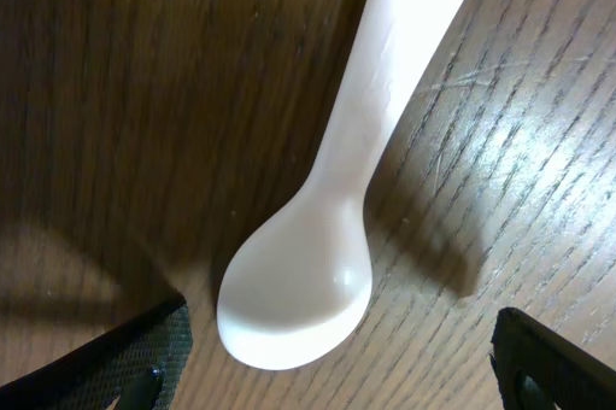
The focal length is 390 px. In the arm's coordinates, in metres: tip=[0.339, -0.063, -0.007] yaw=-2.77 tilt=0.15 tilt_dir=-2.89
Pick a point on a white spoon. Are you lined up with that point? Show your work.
White spoon: at (295, 291)
Going straight down, the gripper lands at: (337, 333)
Gap right in the picture ~ -0.009 m
Gap up in the picture ~ 0.014 m
Picture right, in the arm's axes = (cos(yaw), sin(yaw)) = (cos(-2.77), sin(-2.77)) = (-0.932, -0.363)
Picture up, in the arm's axes = (-sin(yaw), cos(yaw)) = (0.363, -0.932)
Move = gap right * picture right + gap up * picture up = -0.009 * (-0.932, -0.363) + 0.014 * (0.363, -0.932) = (0.013, -0.010) m
New position = tip + move = (0.339, -0.063) + (0.013, -0.010) = (0.352, -0.073) m
Distance to move = sqrt(0.013**2 + (-0.010)**2) = 0.016 m
Lined up (within 0.02 m)? 0.016 < 0.02, so yes
